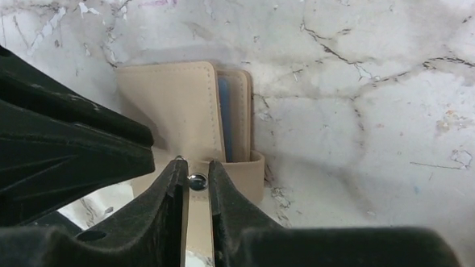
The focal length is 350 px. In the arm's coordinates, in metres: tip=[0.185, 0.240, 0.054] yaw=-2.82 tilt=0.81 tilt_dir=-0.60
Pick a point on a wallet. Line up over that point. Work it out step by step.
Wallet: pixel (185, 98)
Going straight down, the gripper lands at: (239, 144)
Offset right in the picture ~ -0.019 m
Offset up in the picture ~ 0.025 m
Picture right, in the arm's axes = (cos(yaw), sin(yaw)) = (cos(-2.82), sin(-2.82)) = (-0.949, -0.316)
Picture up, in the arm's axes = (-sin(yaw), cos(yaw)) = (0.316, -0.949)
Move = offset right * picture right + offset up * picture up = -0.019 * (-0.949, -0.316) + 0.025 * (0.316, -0.949) = (0.026, -0.018) m
New position = tip + move = (0.185, 0.240) + (0.026, -0.018) = (0.211, 0.222) m
Length of the move = sqrt(0.026**2 + (-0.018)**2) = 0.032 m
Lined up before moving (within 0.02 m)? 0.032 >= 0.02, so no
